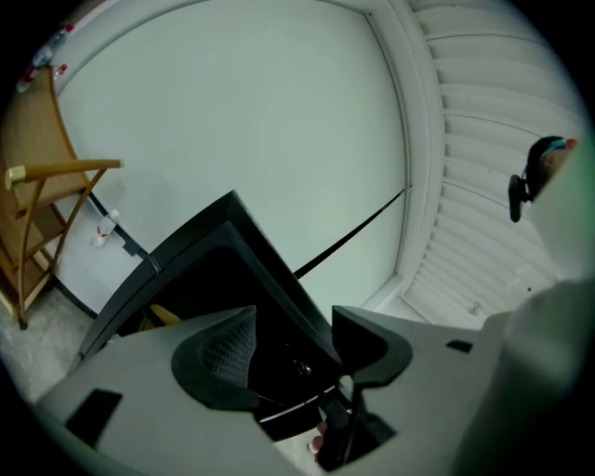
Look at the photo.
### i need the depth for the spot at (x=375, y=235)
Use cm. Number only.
134.0

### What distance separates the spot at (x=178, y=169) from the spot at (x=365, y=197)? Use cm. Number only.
119.6

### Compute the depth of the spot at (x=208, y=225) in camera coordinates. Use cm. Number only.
11.9

